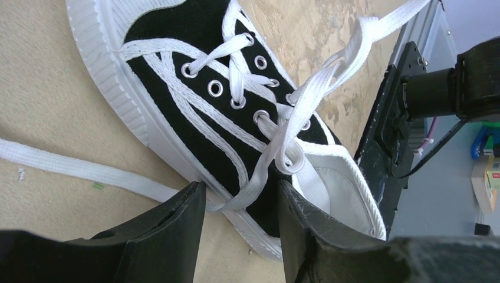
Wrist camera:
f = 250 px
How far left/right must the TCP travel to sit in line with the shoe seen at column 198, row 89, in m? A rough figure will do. Left: 0.02 m.
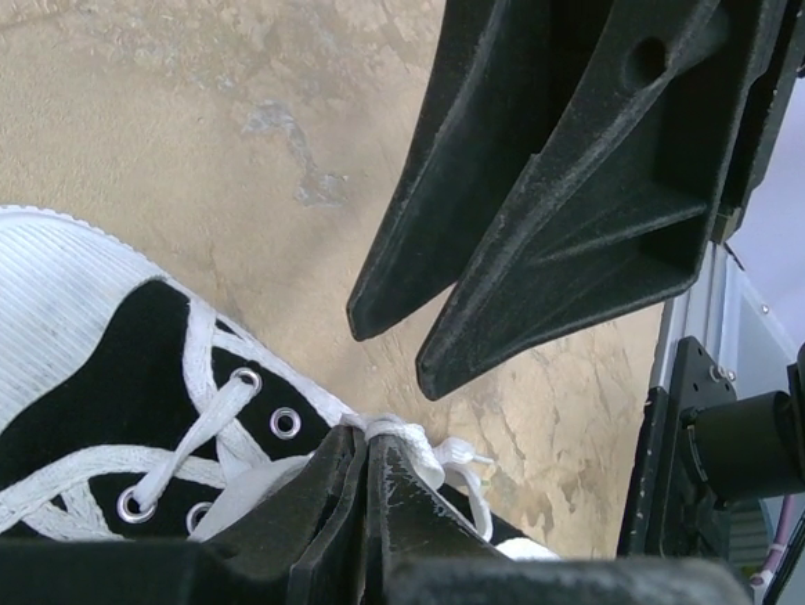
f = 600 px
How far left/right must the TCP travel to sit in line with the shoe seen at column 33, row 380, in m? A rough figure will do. Left: 0.08 m.
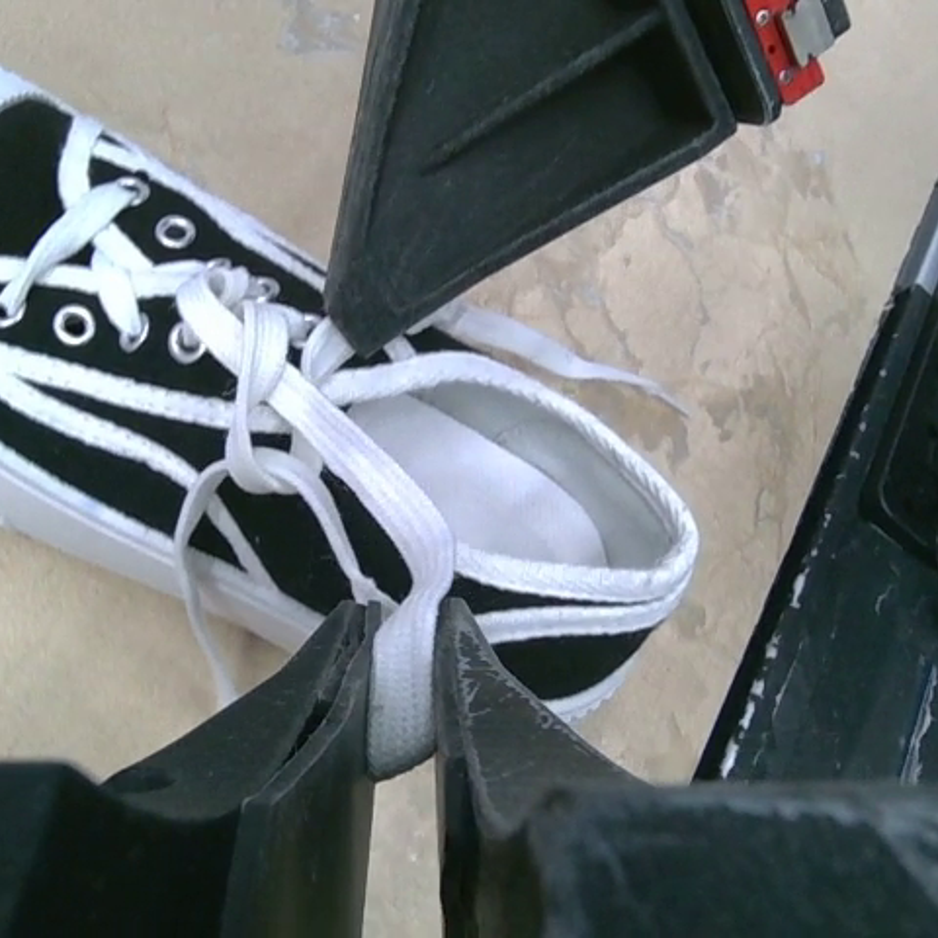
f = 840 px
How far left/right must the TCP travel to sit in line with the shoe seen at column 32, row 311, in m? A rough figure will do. Left: 0.08 m.
